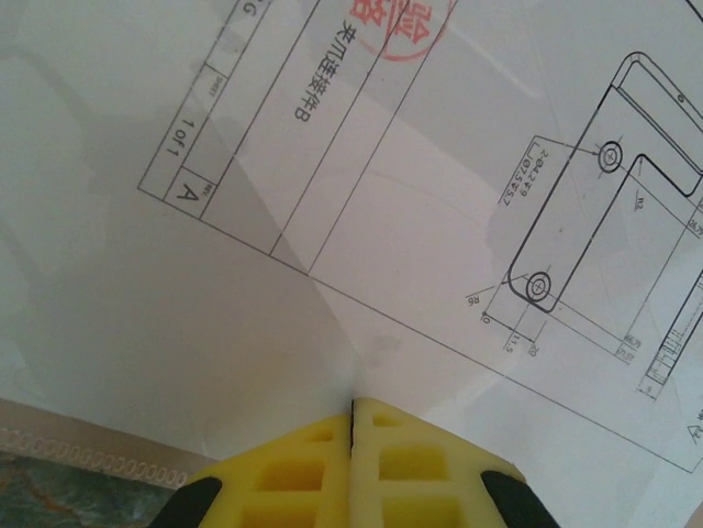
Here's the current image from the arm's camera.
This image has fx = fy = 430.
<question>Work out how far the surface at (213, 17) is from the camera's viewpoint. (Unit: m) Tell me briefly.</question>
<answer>Around 0.075 metres.</answer>
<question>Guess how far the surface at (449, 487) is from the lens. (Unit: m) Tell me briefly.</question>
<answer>Depth: 0.062 metres.</answer>
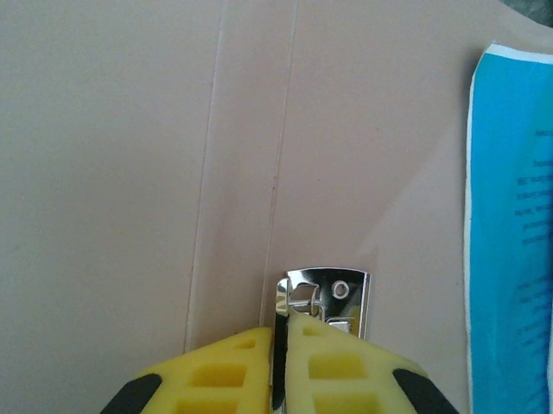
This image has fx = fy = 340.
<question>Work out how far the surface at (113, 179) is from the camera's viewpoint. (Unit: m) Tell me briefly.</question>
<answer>Around 0.078 metres.</answer>
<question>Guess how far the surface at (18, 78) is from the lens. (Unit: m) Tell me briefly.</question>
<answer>Depth: 0.069 metres.</answer>
